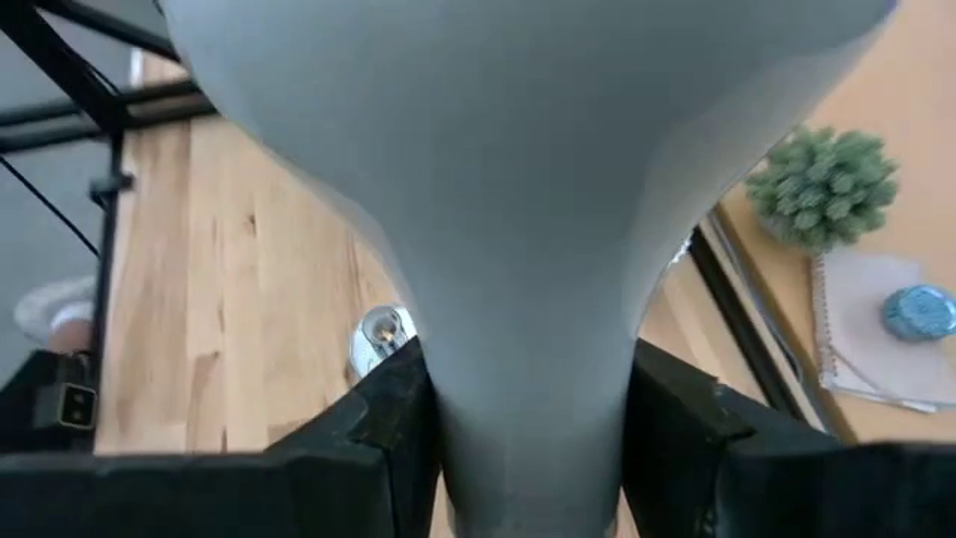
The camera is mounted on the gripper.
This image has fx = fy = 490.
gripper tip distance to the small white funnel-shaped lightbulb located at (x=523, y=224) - 2.1 in.
